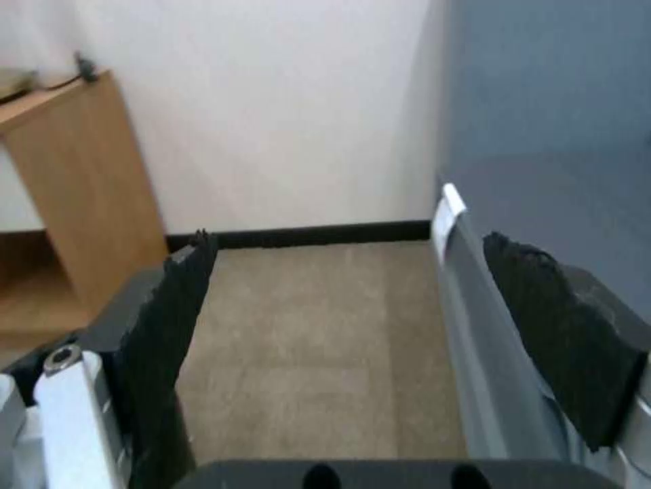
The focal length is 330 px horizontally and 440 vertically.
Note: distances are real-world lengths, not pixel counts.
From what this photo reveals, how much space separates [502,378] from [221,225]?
0.87 m

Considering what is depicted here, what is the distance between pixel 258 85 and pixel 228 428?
0.60m

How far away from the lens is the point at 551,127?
2.055 ft

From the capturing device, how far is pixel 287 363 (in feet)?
2.46

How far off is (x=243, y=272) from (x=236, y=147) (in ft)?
0.89

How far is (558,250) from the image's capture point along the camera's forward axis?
0.40 metres

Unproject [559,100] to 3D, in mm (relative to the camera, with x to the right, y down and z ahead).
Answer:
(433, -203, 607)

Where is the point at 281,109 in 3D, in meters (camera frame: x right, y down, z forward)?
(-0.113, -0.266, 0.853)

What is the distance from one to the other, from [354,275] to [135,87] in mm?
685

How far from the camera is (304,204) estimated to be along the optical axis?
0.98 meters

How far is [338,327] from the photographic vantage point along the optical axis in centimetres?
80.2

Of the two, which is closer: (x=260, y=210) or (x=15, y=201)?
(x=15, y=201)

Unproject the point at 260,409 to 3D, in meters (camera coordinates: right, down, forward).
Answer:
(-0.135, 0.252, 0.681)

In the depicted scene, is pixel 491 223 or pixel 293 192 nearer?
pixel 491 223

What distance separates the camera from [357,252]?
99.1 centimetres

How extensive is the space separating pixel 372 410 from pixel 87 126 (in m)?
0.80

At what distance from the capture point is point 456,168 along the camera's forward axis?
1.948 ft

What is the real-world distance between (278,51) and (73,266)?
0.59 metres

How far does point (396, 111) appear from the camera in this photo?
2.744 ft

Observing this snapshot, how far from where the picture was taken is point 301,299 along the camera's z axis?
0.88 meters

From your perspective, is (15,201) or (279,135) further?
(279,135)

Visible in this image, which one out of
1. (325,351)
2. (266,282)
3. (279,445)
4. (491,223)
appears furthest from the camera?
(266,282)

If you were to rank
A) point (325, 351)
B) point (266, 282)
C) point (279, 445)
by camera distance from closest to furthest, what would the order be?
point (279, 445) → point (325, 351) → point (266, 282)
